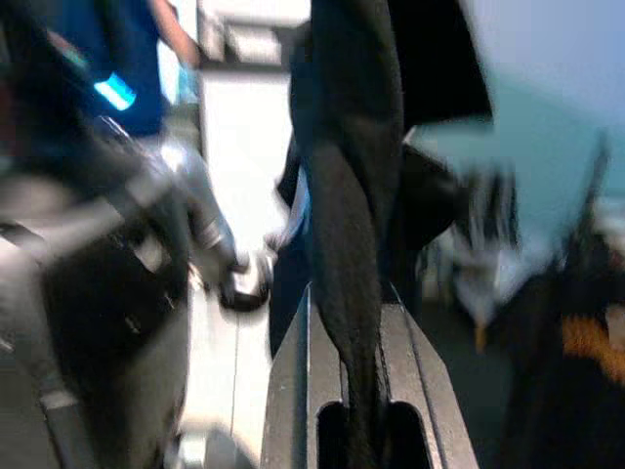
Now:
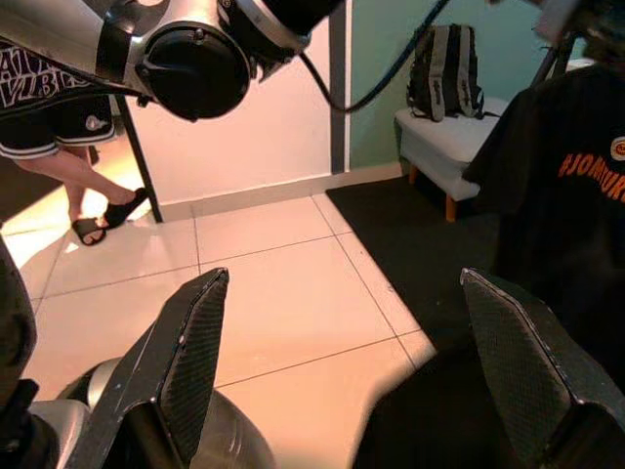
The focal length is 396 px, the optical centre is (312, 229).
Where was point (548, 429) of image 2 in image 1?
on the gripper
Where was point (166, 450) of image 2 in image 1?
on the gripper
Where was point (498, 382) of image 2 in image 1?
on the gripper
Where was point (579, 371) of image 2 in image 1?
on the gripper
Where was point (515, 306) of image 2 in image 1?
on the gripper
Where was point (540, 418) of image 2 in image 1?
on the gripper
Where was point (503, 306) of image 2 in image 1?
on the gripper
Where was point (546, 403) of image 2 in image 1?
on the gripper
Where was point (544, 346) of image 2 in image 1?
on the gripper
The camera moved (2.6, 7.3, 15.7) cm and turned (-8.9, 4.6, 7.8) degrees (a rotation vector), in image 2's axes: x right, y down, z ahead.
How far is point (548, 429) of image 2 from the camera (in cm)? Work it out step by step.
Match in image 1: it moves with the camera, so can't triangulate
Depth ≈ 7.2 cm
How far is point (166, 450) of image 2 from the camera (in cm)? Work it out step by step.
Match in image 1: it moves with the camera, so can't triangulate
Depth ≈ 6.7 cm
